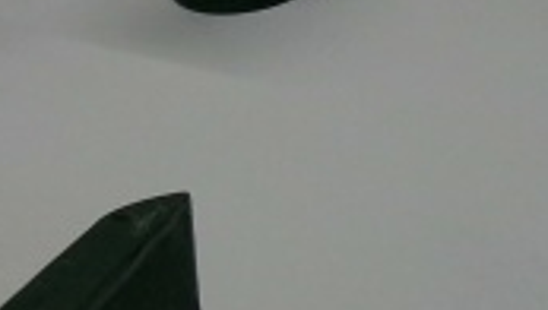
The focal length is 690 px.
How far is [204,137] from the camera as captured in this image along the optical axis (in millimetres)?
280

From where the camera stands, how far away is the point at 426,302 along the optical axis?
0.641 ft

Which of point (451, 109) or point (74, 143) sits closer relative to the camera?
point (451, 109)

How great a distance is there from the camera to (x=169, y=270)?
0.286ft

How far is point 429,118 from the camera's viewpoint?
10.31 inches

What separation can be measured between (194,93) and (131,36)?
0.070 m

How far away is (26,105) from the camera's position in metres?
0.322

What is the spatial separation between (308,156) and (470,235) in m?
0.072

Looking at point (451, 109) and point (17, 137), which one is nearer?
point (451, 109)

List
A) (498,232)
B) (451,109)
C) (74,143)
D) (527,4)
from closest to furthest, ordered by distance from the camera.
(498,232), (451,109), (74,143), (527,4)

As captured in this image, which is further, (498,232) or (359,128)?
(359,128)

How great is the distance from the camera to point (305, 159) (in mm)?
257

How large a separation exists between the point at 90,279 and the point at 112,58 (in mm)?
279

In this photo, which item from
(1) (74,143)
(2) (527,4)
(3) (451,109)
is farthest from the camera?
(2) (527,4)

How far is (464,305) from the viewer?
192 mm

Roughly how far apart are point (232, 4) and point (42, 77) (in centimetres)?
9.5

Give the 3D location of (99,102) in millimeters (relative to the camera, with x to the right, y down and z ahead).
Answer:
(-73, -22, 313)

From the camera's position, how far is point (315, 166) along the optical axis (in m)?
0.254

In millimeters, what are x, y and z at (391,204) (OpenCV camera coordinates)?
(40, 17, 230)

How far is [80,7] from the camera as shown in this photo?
392 mm

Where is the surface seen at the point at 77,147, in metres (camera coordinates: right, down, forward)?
(-0.076, -0.003, 0.291)

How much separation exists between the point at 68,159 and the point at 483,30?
184 millimetres

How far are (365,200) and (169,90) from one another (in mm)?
117
